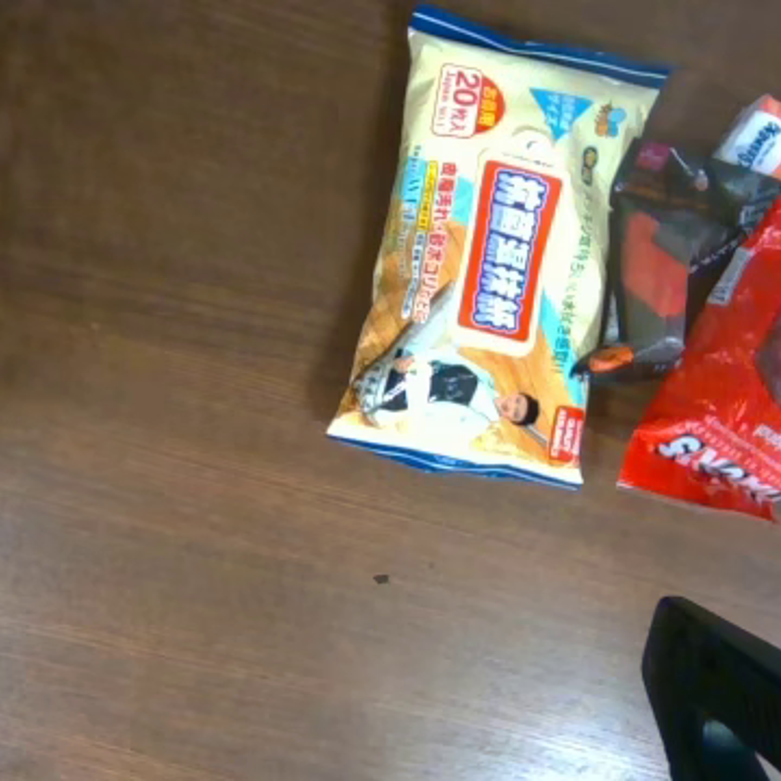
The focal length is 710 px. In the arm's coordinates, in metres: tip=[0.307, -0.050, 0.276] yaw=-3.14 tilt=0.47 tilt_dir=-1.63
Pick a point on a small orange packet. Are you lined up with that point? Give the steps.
Small orange packet: pixel (777, 144)
Spot straight below the gripper: (287, 460)
Offset right in the picture ≈ 0.248 m
Offset up in the picture ≈ 0.167 m
Picture right, in the arm's axes = (cos(yaw), sin(yaw)) = (cos(-3.14), sin(-3.14)) = (-1.000, -0.002)
Picture up, in the arm's axes = (-sin(yaw), cos(yaw)) = (0.002, -1.000)
Move = offset right · picture right + offset up · picture up = 0.248 · (-1.000, -0.002) + 0.167 · (0.002, -1.000) = (-0.248, -0.167) m
Goal = tip + move = (0.307, -0.050) + (-0.248, -0.167) = (0.059, -0.217) m
Distance to move = √((-0.248)² + (-0.167)²) = 0.299 m
Lined up (within 0.02 m)? 0.299 ≥ 0.02, so no
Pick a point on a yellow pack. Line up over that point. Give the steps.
Yellow pack: pixel (465, 402)
Spot straight below the gripper: (287, 460)
Offset right in the picture ≈ 0.087 m
Offset up in the picture ≈ 0.033 m
Picture right, in the arm's axes = (cos(yaw), sin(yaw)) = (cos(-3.14), sin(-3.14)) = (-1.000, -0.002)
Picture up, in the arm's axes = (-sin(yaw), cos(yaw)) = (0.002, -1.000)
Move = offset right · picture right + offset up · picture up = 0.087 · (-1.000, -0.002) + 0.033 · (0.002, -1.000) = (-0.087, -0.033) m
Goal = tip + move = (0.307, -0.050) + (-0.087, -0.033) = (0.220, -0.083) m
Distance to move = √((-0.087)² + (-0.033)²) = 0.093 m
Lined up already (within 0.02 m)? 0.093 ≥ 0.02, so no
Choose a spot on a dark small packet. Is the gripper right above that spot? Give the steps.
Dark small packet: pixel (690, 202)
Spot straight below the gripper: (287, 460)
Offset right in the picture ≈ 0.204 m
Offset up in the picture ≈ 0.137 m
Picture right, in the arm's axes = (cos(yaw), sin(yaw)) = (cos(-3.14), sin(-3.14)) = (-1.000, -0.002)
Picture up, in the arm's axes = (-sin(yaw), cos(yaw)) = (0.002, -1.000)
Move = offset right · picture right + offset up · picture up = 0.204 · (-1.000, -0.002) + 0.137 · (0.002, -1.000) = (-0.204, -0.137) m
Goal = tip + move = (0.307, -0.050) + (-0.204, -0.137) = (0.103, -0.187) m
Distance to move = √((-0.204)² + (-0.137)²) = 0.246 m
Lined up (within 0.02 m)? 0.246 ≥ 0.02, so no
